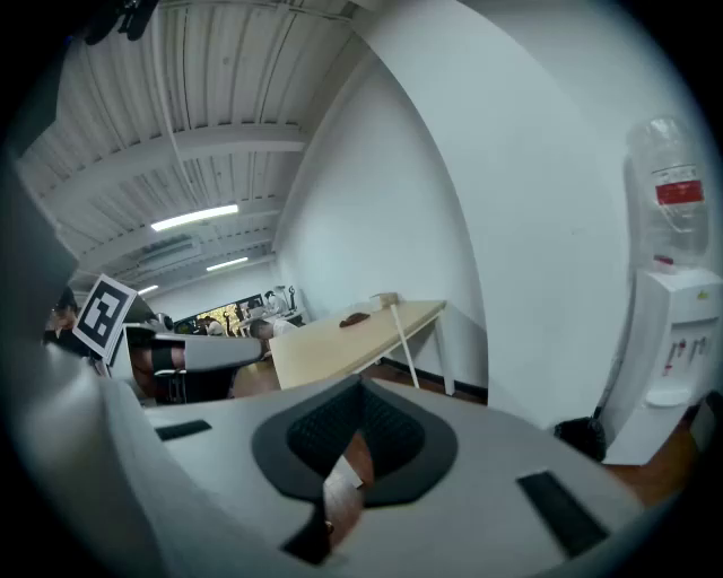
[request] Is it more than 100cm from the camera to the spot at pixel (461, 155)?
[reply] No
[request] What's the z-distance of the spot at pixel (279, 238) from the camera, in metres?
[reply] 4.068m
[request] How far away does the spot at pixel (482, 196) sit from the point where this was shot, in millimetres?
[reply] 506mm
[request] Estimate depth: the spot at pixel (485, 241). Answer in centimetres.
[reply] 55.3cm
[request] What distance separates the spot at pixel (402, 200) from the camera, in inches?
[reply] 42.0in
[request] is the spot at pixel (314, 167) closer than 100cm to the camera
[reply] No
